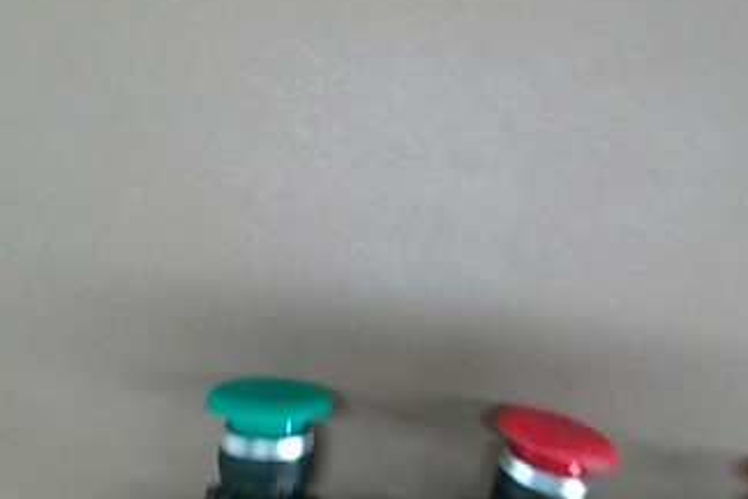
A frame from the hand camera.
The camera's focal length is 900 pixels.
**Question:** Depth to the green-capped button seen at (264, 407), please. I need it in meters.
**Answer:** 0.266 m.

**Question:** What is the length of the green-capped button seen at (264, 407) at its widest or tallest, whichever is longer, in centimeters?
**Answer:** 3.7 cm.

